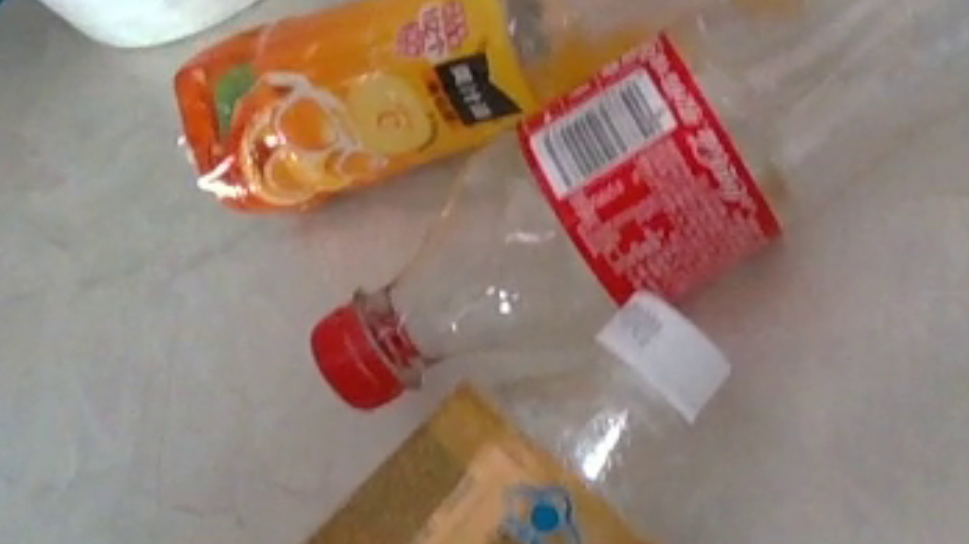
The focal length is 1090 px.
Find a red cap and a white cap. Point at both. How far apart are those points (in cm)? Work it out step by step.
Red cap: pixel (351, 362), depth ≈ 29.5 cm
White cap: pixel (648, 334), depth ≈ 25.1 cm
Offset across the image ≈ 7.8 cm
Depth offset = 29.5 − 25.1 = 4.4 cm
Total distance = √(offset across the image² + depth offset²) = √(7.8² + 4.4²) = 9.0 cm
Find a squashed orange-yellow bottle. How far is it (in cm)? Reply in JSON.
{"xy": [309, 109], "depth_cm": 34.0}
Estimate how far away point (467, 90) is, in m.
0.324
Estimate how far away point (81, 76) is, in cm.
52.4
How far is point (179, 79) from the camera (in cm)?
35.8
